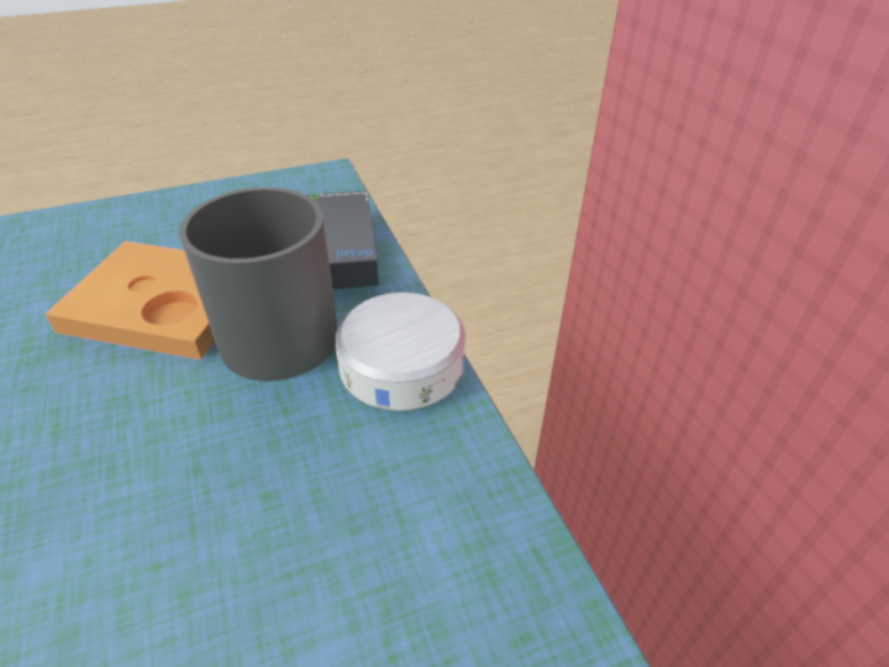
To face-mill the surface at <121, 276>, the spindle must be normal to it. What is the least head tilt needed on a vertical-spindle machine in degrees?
0
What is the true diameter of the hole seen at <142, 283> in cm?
2.1
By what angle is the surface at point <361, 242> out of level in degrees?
0
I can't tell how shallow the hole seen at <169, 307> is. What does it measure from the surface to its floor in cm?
1.1
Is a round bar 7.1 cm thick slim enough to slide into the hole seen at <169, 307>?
No
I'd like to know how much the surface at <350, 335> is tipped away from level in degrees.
0
